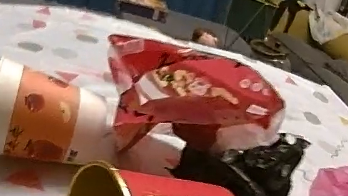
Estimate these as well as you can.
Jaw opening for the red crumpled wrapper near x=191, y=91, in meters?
0.07m

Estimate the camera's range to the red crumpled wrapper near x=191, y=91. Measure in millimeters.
254mm

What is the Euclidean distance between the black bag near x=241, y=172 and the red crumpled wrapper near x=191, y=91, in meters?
0.06m

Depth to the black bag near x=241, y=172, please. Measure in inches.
9in

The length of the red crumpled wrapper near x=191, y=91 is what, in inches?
4in

